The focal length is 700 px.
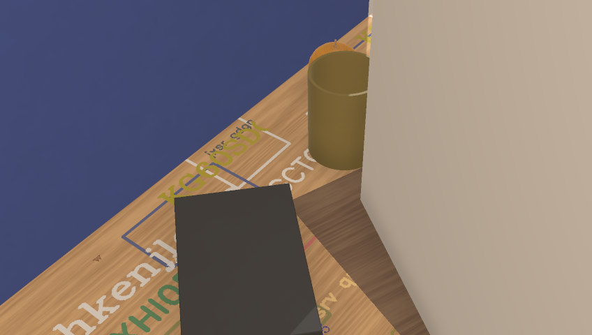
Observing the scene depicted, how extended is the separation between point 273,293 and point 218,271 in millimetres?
53

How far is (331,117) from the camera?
679mm

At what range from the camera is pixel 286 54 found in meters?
1.240

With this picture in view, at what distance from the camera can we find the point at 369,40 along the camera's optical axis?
901 mm

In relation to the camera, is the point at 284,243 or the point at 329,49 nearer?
the point at 284,243

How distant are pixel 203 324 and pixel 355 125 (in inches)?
9.76

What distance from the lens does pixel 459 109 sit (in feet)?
1.431

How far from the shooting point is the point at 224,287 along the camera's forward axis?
583 mm

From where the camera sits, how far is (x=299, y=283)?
0.585 metres

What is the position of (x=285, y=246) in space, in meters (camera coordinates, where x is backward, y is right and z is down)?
(-0.615, -0.009, 0.069)

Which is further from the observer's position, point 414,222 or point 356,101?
point 356,101

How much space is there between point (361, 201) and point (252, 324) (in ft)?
0.624

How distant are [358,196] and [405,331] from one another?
0.160 m

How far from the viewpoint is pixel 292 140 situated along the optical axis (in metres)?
0.760

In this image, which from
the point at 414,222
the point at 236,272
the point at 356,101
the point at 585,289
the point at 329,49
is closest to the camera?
the point at 585,289

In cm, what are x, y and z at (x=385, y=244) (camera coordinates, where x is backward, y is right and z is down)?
(-64.4, 8.3, 7.1)

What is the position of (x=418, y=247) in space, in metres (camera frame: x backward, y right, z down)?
(-0.560, 0.099, 0.064)

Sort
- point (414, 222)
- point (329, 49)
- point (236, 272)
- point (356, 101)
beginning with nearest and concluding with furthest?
point (414, 222) → point (236, 272) → point (356, 101) → point (329, 49)

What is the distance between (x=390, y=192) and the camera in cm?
59.9

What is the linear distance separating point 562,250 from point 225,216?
350 mm

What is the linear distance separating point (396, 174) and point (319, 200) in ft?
0.444

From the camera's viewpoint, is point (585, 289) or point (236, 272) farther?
point (236, 272)

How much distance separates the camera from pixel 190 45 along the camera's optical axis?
101.9 centimetres
